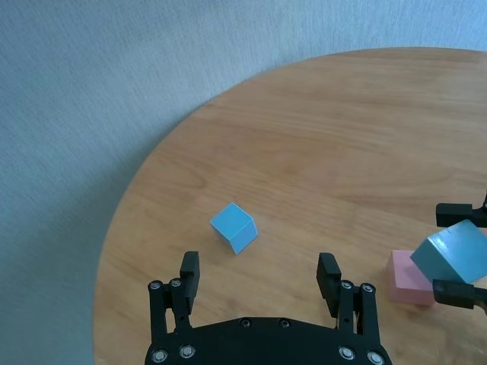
Does a 7 centimeters opening suffice to grasp the free blue cube at (233, 226) across its width?
a) No
b) Yes
b) Yes

I'm wondering how far the free blue cube at (233, 226) is from the pink cube at (409, 278).
a) 23.6 centimeters
b) 14.4 centimeters
b) 14.4 centimeters

checking depth order, the pink cube at (409, 278) or the free blue cube at (233, 226) nearer the camera?
a) the pink cube
b) the free blue cube
a) the pink cube

